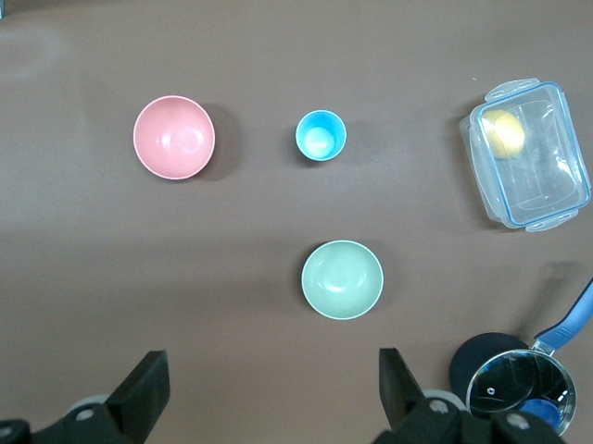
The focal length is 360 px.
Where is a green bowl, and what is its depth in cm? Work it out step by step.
Pixel: (343, 273)
Edge pixels: (303, 267), (380, 292)
Apparent size = √((380 - 303)² + (292 - 267)²) = 81 px
Actual size ≈ 13.9 cm
Distance from the camera = focal length × actual size / apparent size = 360 × 13.9 / 81 = 61.8 cm
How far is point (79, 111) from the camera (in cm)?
62.9
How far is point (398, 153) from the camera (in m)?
0.620
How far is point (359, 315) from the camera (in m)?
0.602
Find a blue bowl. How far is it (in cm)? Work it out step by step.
Pixel: (321, 129)
Edge pixels: (296, 135), (346, 135)
Apparent size = 346 - 296 = 50 px
Actual size ≈ 8.2 cm
Distance from the camera = focal length × actual size / apparent size = 360 × 8.2 / 50 = 59.0 cm
